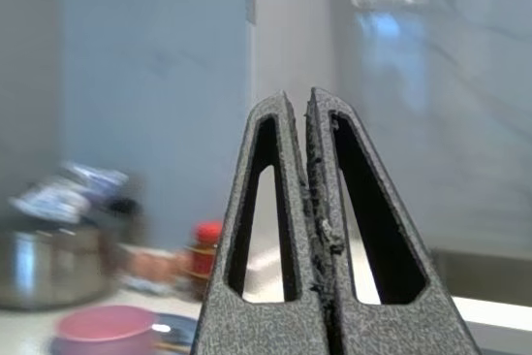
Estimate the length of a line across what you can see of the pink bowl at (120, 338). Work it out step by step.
Real span ≈ 10.5 cm
Edge pixels: (57, 338), (155, 338)
Span in pixels = 155 - 57 = 98 px
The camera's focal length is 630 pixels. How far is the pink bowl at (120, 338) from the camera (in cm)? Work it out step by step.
Depth = focal length * real span / span in pixels = 630 * 10.5 / 98 = 67.5 cm
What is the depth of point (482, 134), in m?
1.442
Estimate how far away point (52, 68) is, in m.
1.191
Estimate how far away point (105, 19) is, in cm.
116.5
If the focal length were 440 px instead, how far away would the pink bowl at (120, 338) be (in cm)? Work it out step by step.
Depth = focal length * real span / span in pixels = 440 * 10.5 / 98 = 47.1 cm
